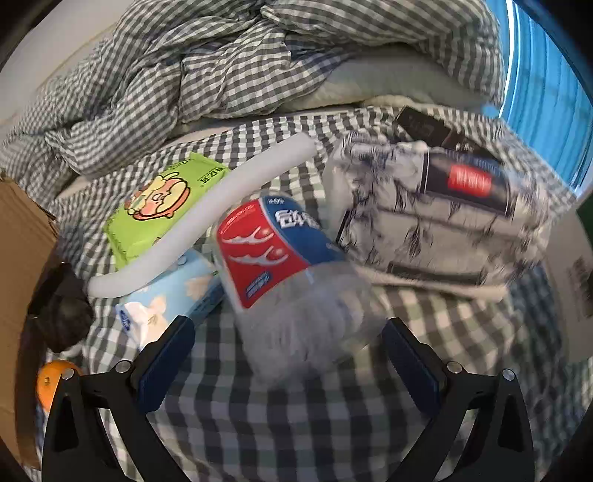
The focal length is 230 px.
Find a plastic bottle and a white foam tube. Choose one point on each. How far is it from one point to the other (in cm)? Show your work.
Plastic bottle: pixel (282, 267), depth ≈ 8.6 cm
White foam tube: pixel (208, 211), depth ≈ 11.2 cm
Offset across the image ≈ 4.7 cm
Depth offset = 11.2 - 8.6 = 2.6 cm
Total distance = √(offset across the image² + depth offset²) = √(4.7² + 2.6²) = 5.4 cm
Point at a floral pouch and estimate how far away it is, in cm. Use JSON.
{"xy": [434, 226], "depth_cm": 7.3}
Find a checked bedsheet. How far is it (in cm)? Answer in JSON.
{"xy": [297, 426], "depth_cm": 8.8}
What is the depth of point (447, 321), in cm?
11.1
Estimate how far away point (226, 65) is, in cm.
24.8
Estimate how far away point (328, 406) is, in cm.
9.3
